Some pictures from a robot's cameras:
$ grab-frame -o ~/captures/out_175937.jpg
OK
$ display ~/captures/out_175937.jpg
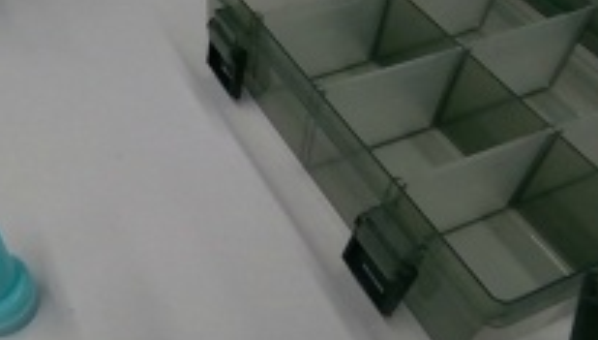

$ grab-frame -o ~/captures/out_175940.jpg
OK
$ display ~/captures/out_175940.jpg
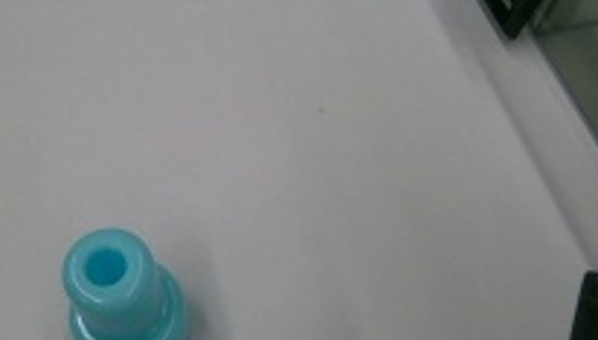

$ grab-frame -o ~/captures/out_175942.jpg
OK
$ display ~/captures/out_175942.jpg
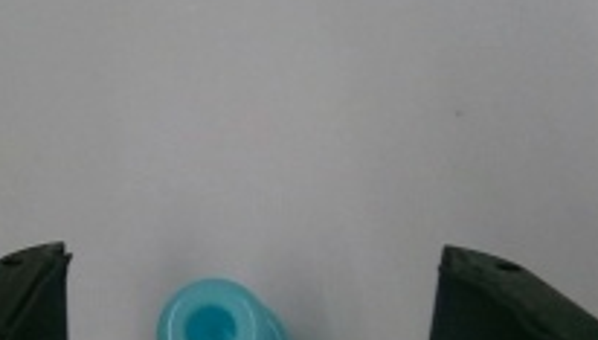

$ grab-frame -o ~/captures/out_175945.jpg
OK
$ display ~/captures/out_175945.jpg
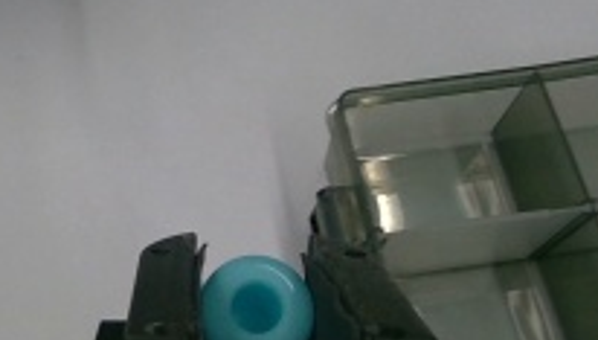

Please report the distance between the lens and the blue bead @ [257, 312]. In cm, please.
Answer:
The depth is 8.1 cm.
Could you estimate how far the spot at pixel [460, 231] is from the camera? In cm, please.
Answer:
19.2 cm, roughly.
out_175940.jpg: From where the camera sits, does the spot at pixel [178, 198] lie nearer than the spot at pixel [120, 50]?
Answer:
Yes
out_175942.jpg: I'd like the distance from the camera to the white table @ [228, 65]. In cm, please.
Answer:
Roughly 16.2 cm from the viewpoint.
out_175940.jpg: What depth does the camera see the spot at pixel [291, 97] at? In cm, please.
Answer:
It's 18.5 cm away.
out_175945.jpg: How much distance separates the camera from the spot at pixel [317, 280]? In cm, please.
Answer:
Roughly 8.5 cm.
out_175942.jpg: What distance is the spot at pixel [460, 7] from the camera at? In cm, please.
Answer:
The depth is 17.1 cm.
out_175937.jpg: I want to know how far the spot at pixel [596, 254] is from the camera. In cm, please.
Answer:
About 22.9 cm.
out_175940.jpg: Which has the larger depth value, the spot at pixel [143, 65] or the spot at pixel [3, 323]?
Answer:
the spot at pixel [143, 65]
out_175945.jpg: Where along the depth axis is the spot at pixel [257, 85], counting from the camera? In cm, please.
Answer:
That's 25.7 cm.
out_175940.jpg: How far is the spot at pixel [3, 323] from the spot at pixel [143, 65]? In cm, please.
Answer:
Roughly 8.6 cm in a straight line.
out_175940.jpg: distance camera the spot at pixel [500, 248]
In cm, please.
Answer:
Around 16.5 cm.
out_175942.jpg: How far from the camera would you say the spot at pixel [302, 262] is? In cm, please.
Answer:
I'd estimate 13.9 cm.
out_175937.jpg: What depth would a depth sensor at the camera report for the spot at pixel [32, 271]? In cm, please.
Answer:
The spot at pixel [32, 271] sits about 21.4 cm away.
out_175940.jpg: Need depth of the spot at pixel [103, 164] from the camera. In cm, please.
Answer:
I'd estimate 16.8 cm.
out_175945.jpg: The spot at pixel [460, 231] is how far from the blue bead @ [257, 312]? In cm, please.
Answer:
About 12.2 cm, straight-line.
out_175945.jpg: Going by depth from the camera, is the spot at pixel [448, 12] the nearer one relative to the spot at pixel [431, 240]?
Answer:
No
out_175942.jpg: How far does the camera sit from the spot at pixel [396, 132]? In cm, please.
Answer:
15.5 cm from the camera.
